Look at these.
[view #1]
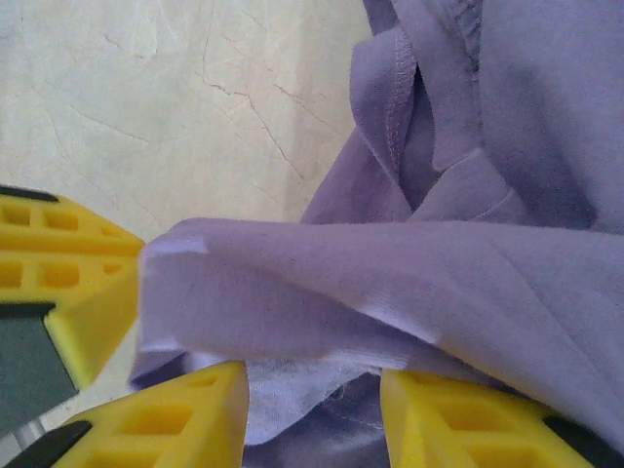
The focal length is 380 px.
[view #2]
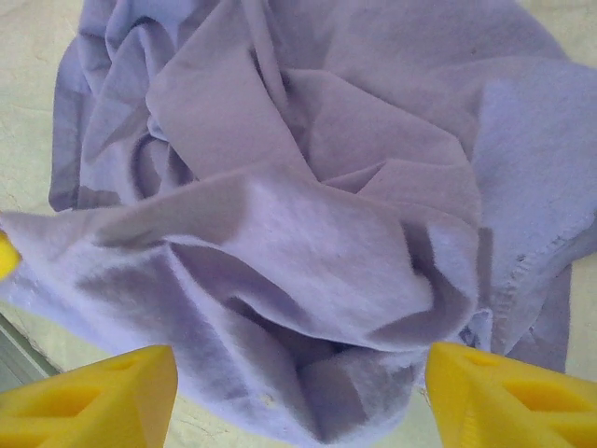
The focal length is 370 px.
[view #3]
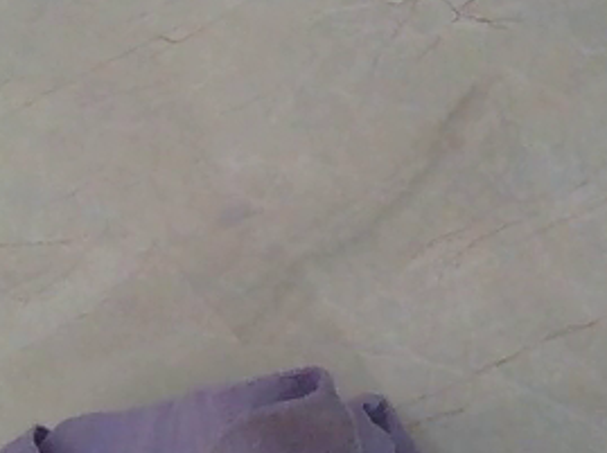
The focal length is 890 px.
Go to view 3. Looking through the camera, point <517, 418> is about 8.8 inches away.
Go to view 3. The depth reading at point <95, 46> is 11.0 inches.
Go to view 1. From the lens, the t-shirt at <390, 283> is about 2.7 inches away.
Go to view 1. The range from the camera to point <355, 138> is 6.5 inches.
